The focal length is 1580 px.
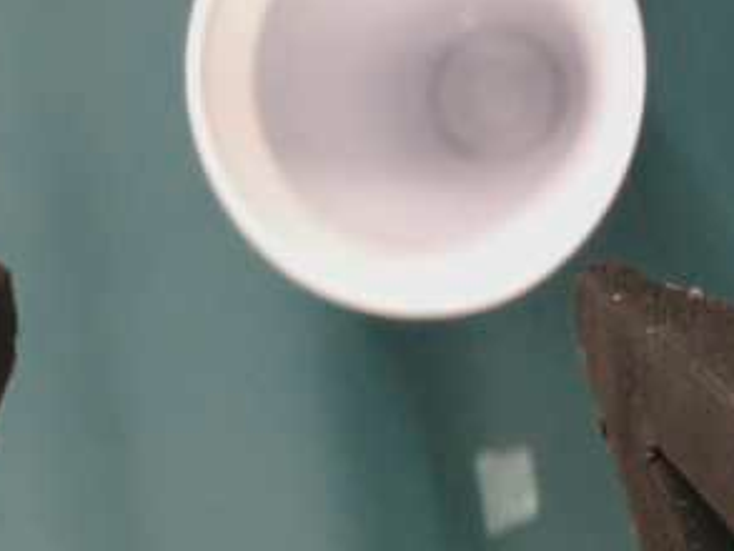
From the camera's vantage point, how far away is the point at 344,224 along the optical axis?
0.897 feet

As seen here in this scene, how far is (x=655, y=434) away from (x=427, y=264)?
16.6cm

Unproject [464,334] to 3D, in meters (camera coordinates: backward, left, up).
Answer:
(-0.344, -0.021, -0.013)

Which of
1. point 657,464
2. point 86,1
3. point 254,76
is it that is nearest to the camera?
point 657,464

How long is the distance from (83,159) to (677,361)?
26.4 centimetres

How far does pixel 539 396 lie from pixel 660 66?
0.076m

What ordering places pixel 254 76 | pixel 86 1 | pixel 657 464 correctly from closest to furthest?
pixel 657 464, pixel 254 76, pixel 86 1

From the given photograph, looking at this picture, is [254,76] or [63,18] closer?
[254,76]

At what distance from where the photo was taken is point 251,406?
13.67 inches

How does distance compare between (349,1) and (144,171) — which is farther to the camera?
(144,171)

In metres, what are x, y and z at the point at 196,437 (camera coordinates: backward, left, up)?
(-0.348, 0.038, -0.036)

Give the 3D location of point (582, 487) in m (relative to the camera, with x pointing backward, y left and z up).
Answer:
(-0.345, -0.047, -0.047)

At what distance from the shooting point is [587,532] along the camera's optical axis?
0.345m

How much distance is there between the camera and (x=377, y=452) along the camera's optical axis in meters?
0.347

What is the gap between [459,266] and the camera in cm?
27.2

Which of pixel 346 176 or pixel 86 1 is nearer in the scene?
pixel 346 176

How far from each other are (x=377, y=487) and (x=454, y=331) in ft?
0.126

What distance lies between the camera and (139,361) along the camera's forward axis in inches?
13.70

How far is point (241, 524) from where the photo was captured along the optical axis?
34.9 cm

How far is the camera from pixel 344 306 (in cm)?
34.5

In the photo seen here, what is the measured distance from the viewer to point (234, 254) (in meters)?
0.346
